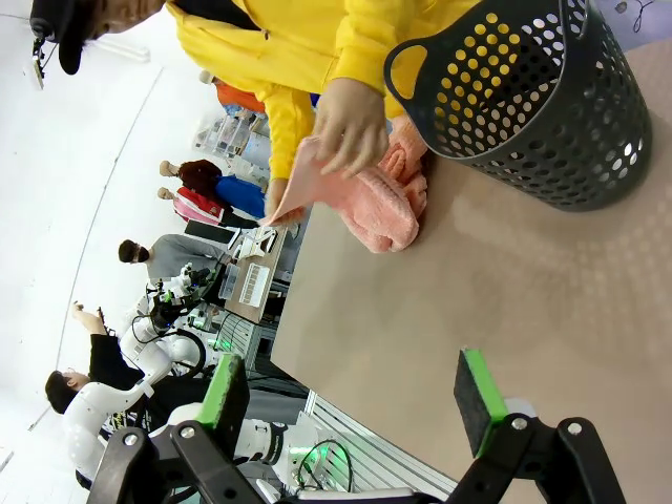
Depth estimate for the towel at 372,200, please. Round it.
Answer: 0.7 m
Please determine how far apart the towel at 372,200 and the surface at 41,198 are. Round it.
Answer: 4.2 m
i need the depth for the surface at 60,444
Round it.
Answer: 3.0 m
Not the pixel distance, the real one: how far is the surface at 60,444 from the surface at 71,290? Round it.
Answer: 1.8 m
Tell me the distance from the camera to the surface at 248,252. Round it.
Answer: 2.5 m
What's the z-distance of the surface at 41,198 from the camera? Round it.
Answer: 3.2 m
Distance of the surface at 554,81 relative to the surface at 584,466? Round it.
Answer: 0.5 m
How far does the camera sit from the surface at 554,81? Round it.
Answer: 0.4 m
